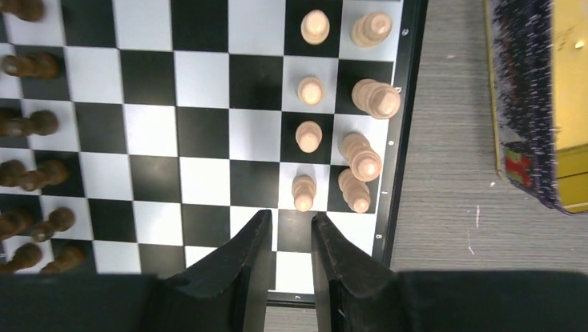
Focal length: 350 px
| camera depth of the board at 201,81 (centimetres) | 20.6 |
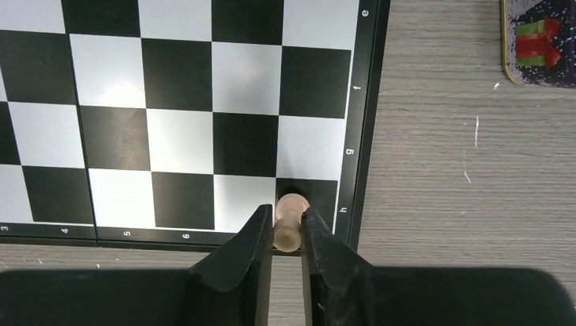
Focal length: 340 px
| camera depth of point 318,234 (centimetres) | 10.6 |
